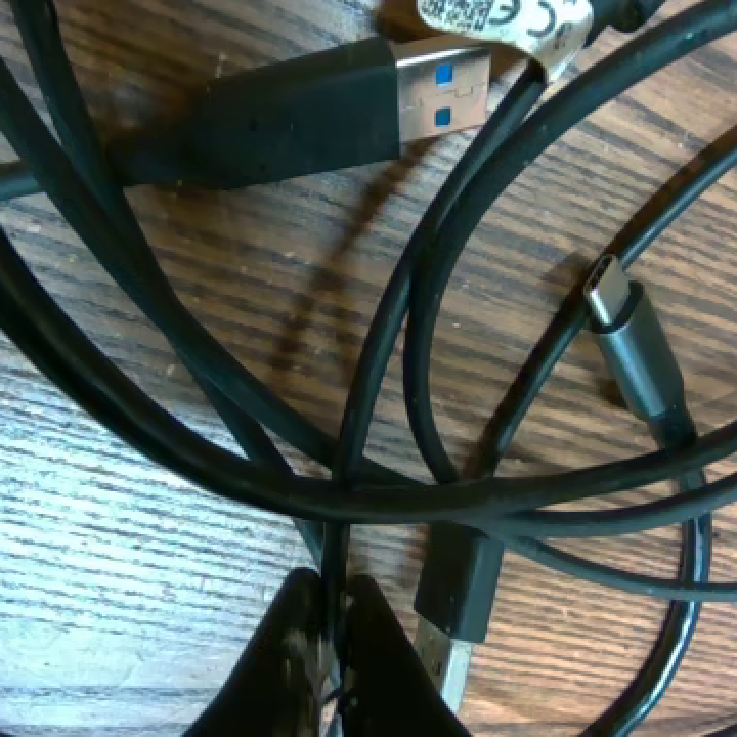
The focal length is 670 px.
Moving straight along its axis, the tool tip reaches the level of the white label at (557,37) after 2.6 cm.
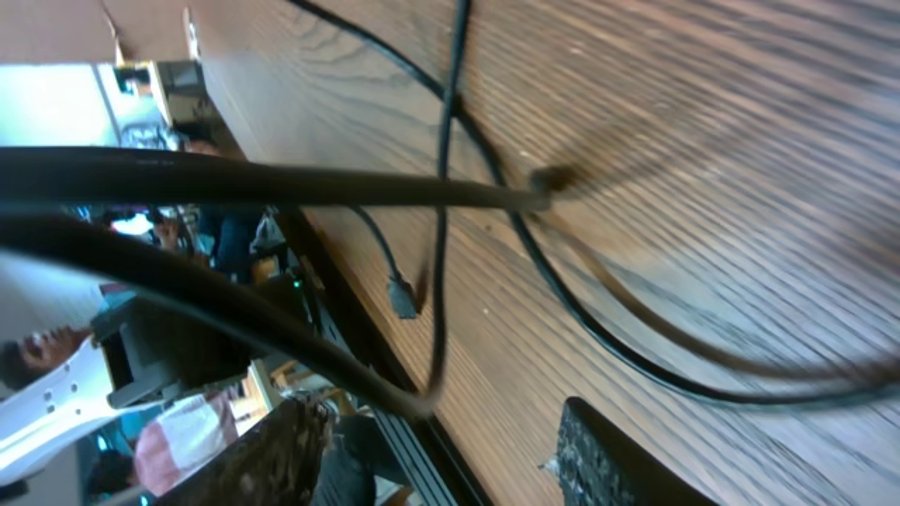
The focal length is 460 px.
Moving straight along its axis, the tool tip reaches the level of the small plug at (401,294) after 16.9 cm.
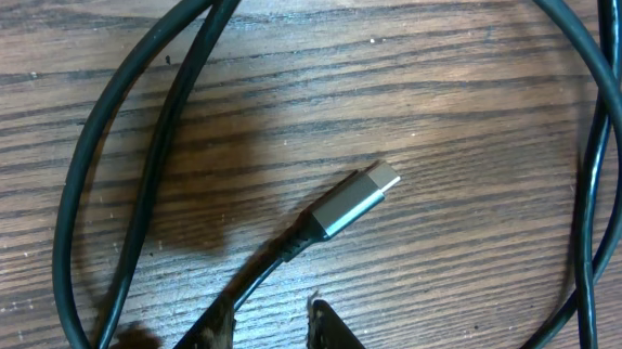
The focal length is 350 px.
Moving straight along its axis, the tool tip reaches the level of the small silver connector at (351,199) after 2.3 cm.
